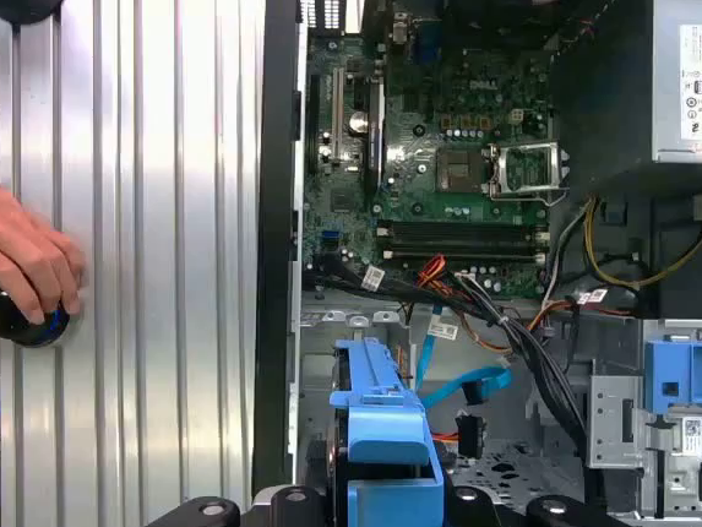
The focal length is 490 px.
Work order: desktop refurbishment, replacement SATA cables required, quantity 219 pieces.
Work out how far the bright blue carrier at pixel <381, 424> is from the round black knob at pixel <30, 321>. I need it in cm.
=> about 41.0cm
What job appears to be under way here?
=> Working on an opened desktop computer
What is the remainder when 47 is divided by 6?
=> The remainder is 5.
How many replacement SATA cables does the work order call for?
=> The work order calls for 219 pieces.
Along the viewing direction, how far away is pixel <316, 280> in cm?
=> about 41.8cm
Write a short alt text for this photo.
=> An opened computer case seen from above, beside a ridged metal surface with a person's hand on it.
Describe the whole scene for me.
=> An open computer case shows a green circuit board, bundles of cables and a metal box at the upper right. A bright blue plastic part is at the bottom centre, near the dark gripper parts. On the left, a hand rests over a round black object on a ridged silvery surface.
